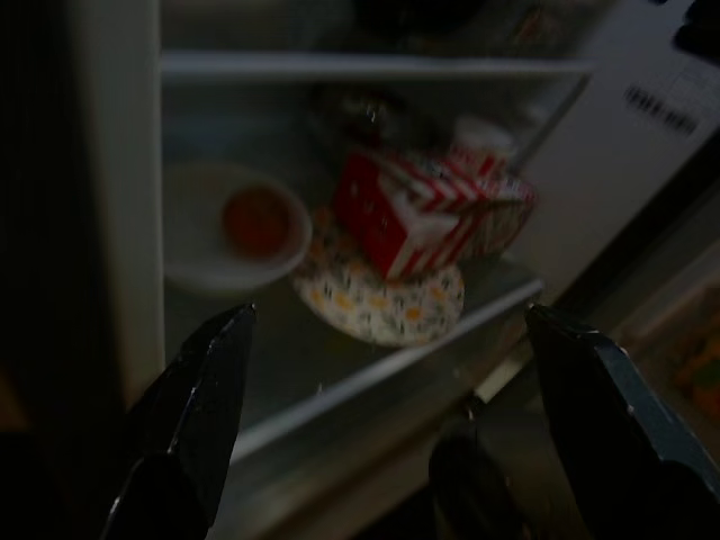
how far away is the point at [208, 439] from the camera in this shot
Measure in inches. about 3.0 inches
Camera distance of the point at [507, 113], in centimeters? about 42.3 centimeters
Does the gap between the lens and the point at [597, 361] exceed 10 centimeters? nope
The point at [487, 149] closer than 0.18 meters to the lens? nope
